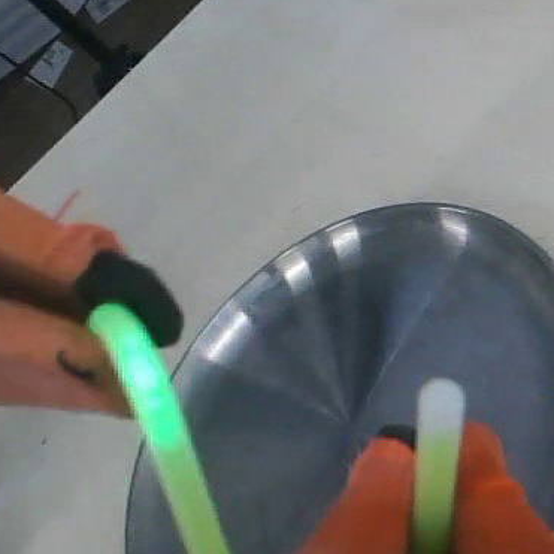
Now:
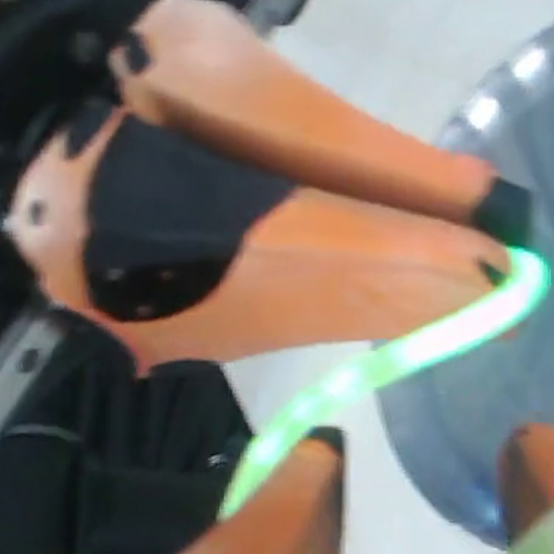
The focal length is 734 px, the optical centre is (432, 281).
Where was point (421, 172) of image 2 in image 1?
moved
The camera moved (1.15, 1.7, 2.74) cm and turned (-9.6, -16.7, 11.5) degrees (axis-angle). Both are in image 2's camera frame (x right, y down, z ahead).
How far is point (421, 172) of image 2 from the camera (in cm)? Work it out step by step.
In image 1: it moved, so can't triangulate
Depth by eye ≈ 14.1 cm
